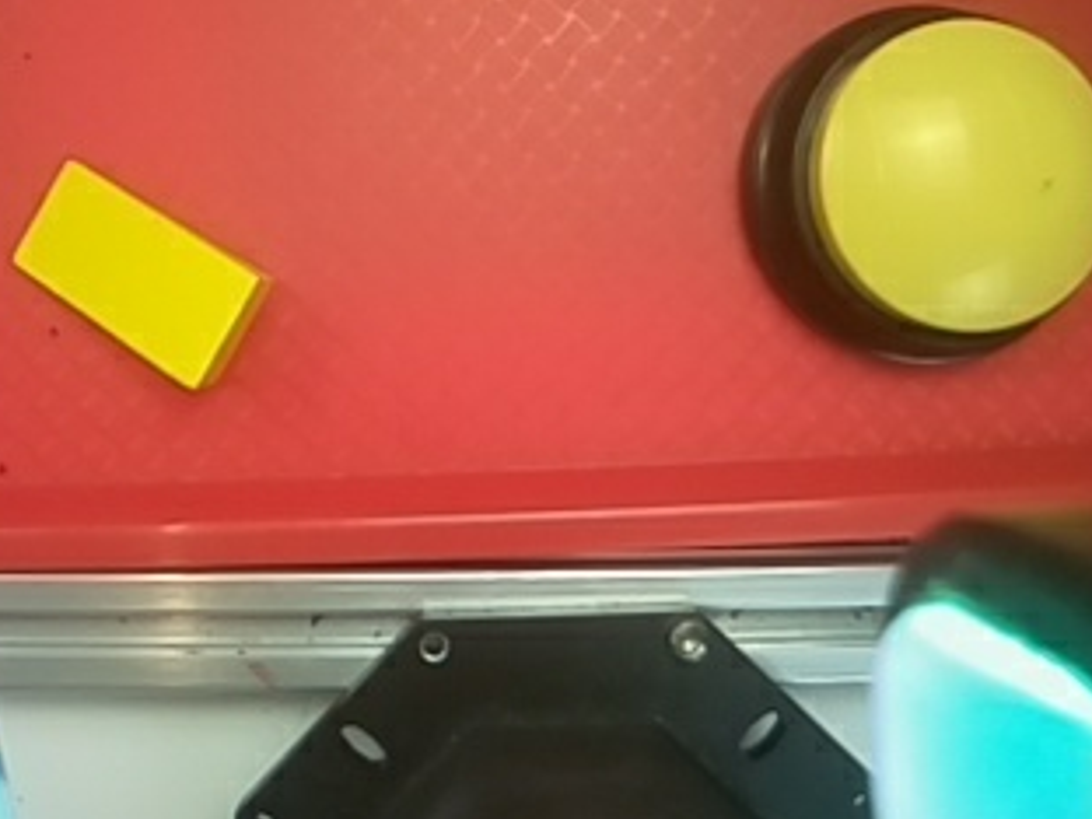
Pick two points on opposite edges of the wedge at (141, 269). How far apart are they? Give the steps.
Actual size ≈ 3.6 cm
Endpoints: (105, 329), (173, 219)
Apparent size = sqrt((173 - 105)^2 + (329 - 219)^2) = 129 px
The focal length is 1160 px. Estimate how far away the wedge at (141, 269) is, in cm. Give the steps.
Distance = focal length * actual size / apparent size = 1160 * 3.6 / 129 = 32.4 cm
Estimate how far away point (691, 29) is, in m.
0.339
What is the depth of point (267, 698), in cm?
33.3
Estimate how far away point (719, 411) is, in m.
0.333
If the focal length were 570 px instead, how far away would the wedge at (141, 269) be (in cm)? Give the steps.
Distance = focal length * actual size / apparent size = 570 * 3.6 / 129 = 15.9 cm
